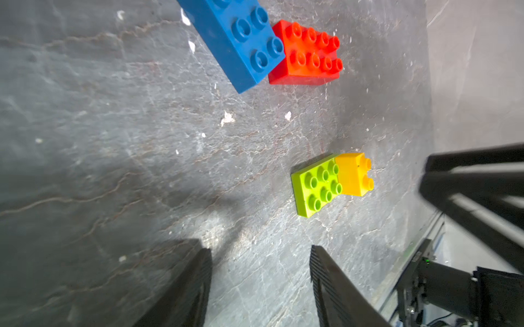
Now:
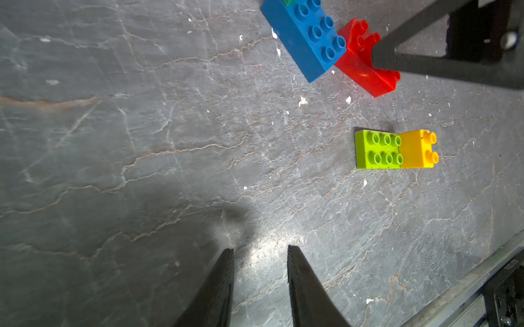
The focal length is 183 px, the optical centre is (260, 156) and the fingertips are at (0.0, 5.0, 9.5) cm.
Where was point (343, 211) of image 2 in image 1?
[275, 251]
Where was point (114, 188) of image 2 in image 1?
out of view
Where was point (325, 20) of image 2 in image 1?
[256, 12]
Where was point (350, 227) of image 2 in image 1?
[282, 268]
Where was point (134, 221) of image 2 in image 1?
out of view
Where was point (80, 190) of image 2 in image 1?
out of view
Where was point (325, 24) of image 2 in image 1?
[257, 19]
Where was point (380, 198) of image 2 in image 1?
[317, 226]
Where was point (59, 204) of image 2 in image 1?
out of view
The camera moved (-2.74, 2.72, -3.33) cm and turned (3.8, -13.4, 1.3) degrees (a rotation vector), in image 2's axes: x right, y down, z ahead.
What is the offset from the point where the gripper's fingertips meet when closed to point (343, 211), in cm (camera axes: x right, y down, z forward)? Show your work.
Match in image 1: (275, 251)
Lens distortion: small
Corrected for the turn = (275, 251) rotated by (-3.8, 13.4, -1.3) degrees = (324, 272)
Parallax in y = 272 - 211 = 61 px
Pixels from centre = 272 - 156 = 116 px
Depth = (focal length × move down - pixels from centre × move ahead) / parallax = (183 × 2.72 - 116 × (-3.33)) / 61 = (497.76 - (-386.28)) / 61 = 884.04 / 61 = 14.5 cm
Right of the camera ≈ 6.5 cm
Down from the camera ≈ 4.1 cm
Offset = (right, down, depth) - fingertips = (6.5, 4.1, 14.5) - (0.0, 5.0, 9.5) = (6.5, -0.9, 5.0) cm
Would closing now pinch that exact spot? no
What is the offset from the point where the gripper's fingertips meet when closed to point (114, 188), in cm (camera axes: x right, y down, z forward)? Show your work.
Match in image 1: out of view, so can't triangulate
Depth ≈ 8.9 cm
Right of the camera = (x - centre x) × depth / focal length = (114 - 260) × 8.9 / 183 = -7.1 cm
Down from the camera = (y - centre y) × depth / focal length = (188 - 156) × 8.9 / 183 = 1.6 cm
Offset = (right, down, depth) - fingertips = (-7.1, 1.6, 8.9) - (0.0, 5.0, 9.5) = (-7.1, -3.4, -0.6) cm
Would closing now pinch that exact spot? no
